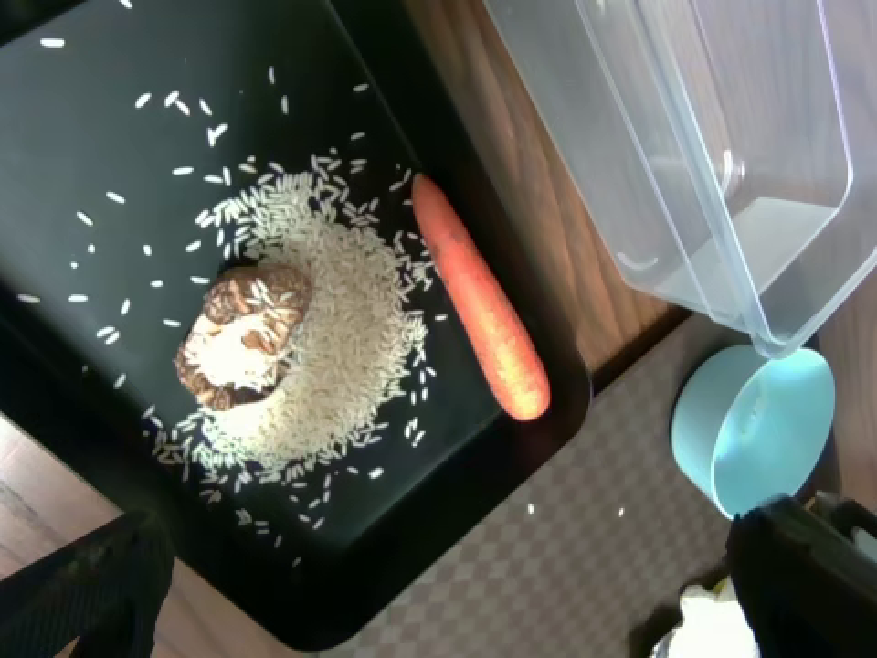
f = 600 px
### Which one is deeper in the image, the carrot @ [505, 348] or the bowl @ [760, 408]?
I'd go with the bowl.

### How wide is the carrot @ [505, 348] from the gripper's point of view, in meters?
It's about 0.023 m across.

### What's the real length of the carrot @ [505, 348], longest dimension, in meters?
About 0.133 m.

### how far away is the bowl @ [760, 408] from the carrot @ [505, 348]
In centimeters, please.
25.2 cm

